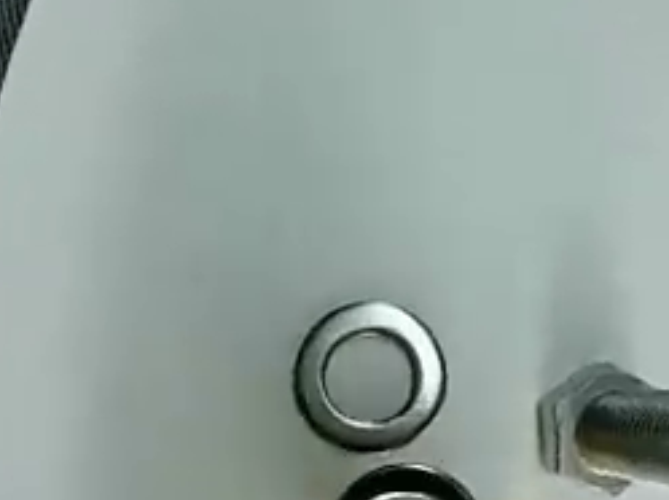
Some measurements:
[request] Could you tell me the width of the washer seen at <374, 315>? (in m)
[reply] 0.037
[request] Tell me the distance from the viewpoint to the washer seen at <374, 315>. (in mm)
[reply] 141
